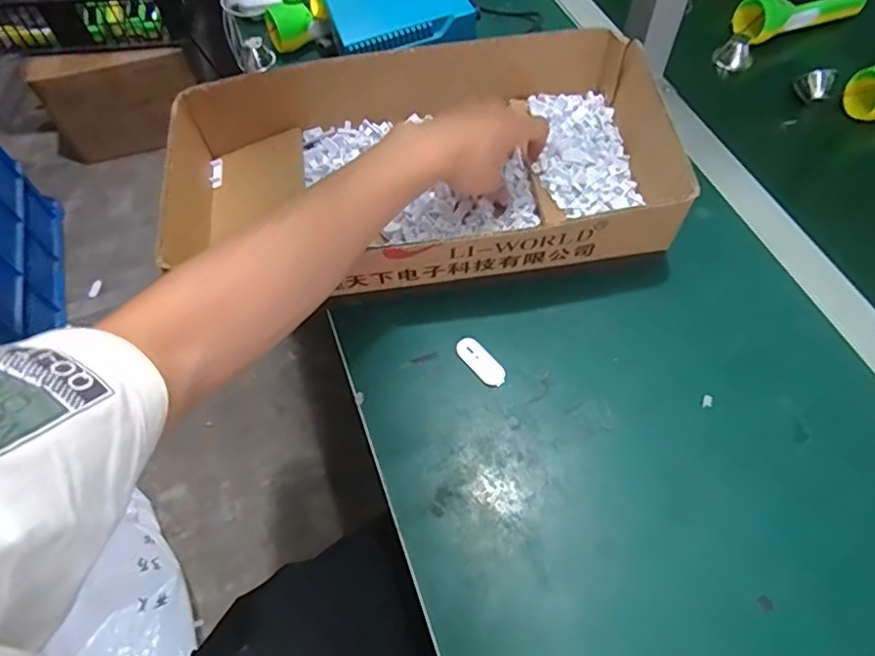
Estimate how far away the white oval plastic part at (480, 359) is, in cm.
47.4
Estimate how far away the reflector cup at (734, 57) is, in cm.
68.0
